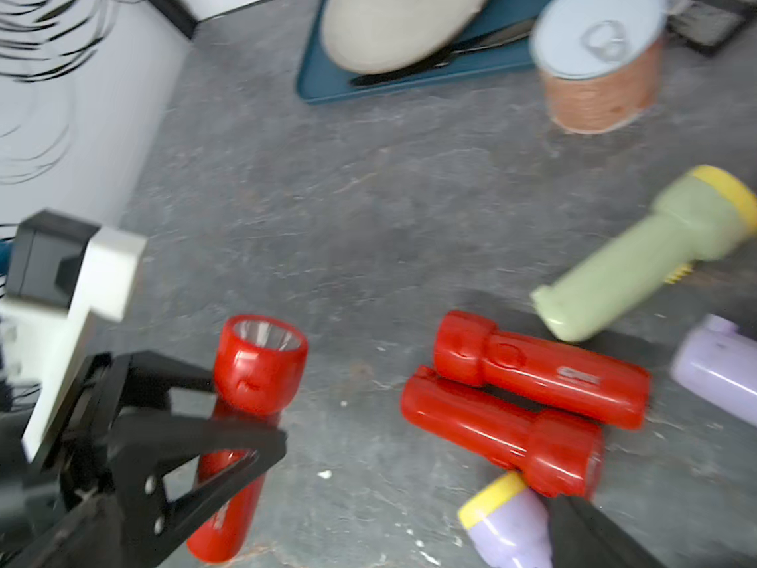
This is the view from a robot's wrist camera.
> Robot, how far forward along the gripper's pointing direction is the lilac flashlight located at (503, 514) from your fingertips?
Approximately 4.1 inches
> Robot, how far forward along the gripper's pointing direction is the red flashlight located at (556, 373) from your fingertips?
Approximately 5.7 inches
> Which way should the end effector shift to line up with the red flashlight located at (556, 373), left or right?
Right
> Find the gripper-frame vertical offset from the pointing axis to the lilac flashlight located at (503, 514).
Down: 5.5 inches
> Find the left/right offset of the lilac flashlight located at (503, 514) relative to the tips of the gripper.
Right: 3.6 inches
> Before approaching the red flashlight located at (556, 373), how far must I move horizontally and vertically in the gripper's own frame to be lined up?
Right: 5.0 inches / down: 3.2 inches
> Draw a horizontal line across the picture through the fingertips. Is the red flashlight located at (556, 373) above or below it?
Above
